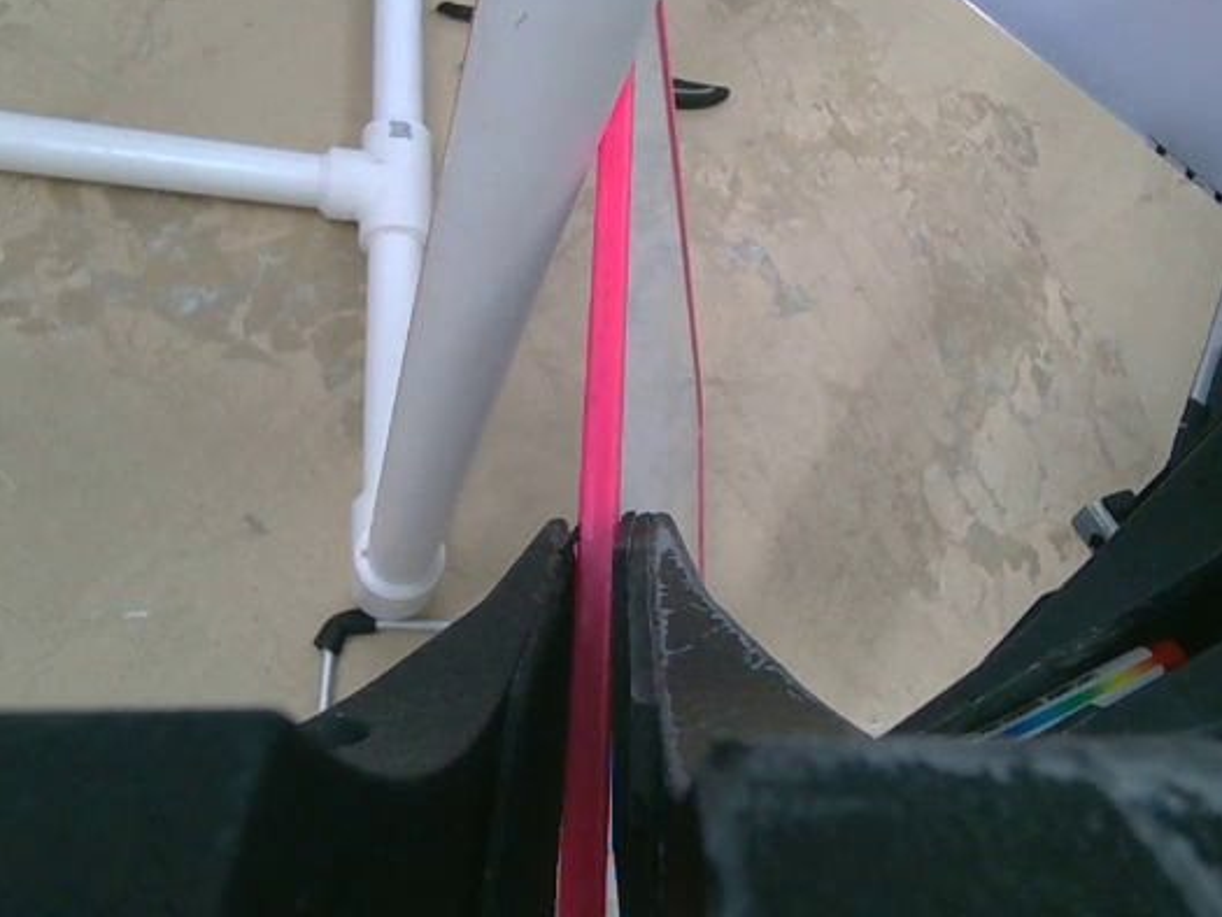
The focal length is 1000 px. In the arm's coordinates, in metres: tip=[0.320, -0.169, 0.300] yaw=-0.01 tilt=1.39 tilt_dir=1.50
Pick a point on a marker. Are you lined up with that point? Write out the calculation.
Marker: pixel (1146, 662)
Going straight down, the gripper lands at: (407, 792)
Gap right in the image ≈ 0.123 m
Gap up in the image ≈ -0.003 m
Image right, in the arm's axes = (cos(yaw), sin(yaw)) = (cos(-0.01), sin(-0.01)) = (1.000, -0.010)
Image up, in the arm's axes = (-sin(yaw), cos(yaw)) = (0.010, 1.000)
Move = gap right × image right + gap up × image up = 0.123 × (1.000, -0.010) + (-0.003) × (0.010, 1.000) = (0.123, -0.004) m
Target = tip + move = (0.320, -0.169) + (0.123, -0.004) = (0.443, -0.173) m
Length of the move = √(0.123² + (-0.004)²) = 0.123 m
Lined up (within 0.02 m)? 0.123 ≥ 0.02, so no
